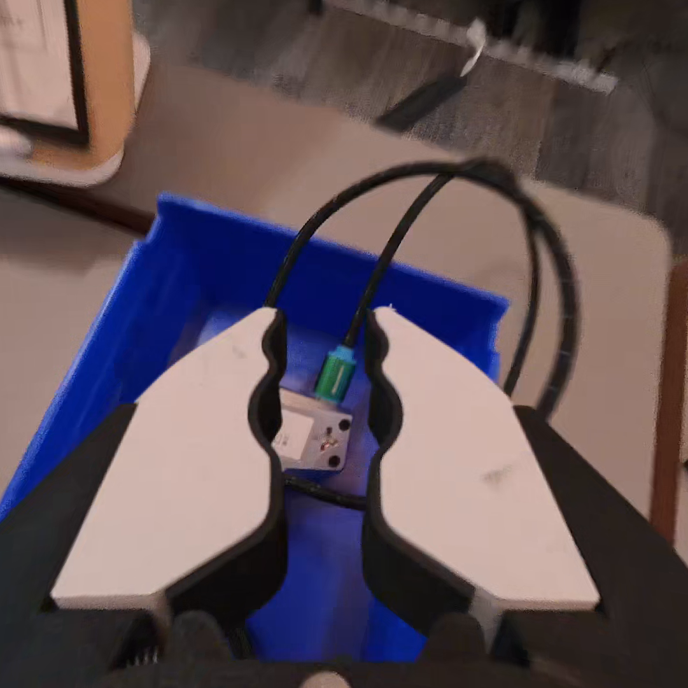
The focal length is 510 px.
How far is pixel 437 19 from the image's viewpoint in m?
1.561

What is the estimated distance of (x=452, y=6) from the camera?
1588 mm

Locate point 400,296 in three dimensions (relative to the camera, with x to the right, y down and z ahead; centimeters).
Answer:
(3.5, -3.0, 32.1)

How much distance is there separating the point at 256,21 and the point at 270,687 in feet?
5.650

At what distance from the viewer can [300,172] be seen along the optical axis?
1.429 ft

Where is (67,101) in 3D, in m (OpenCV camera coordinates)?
(-0.151, -0.133, 0.276)

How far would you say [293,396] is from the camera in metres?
0.284

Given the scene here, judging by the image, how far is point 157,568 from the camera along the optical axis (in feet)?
0.213

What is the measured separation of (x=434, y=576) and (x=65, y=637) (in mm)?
45

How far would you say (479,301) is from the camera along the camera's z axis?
0.301 m

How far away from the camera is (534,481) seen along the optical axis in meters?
0.080

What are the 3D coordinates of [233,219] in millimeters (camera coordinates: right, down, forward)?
(-64, -72, 294)

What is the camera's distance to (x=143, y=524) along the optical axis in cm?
7.1

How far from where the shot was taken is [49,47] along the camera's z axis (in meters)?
0.261
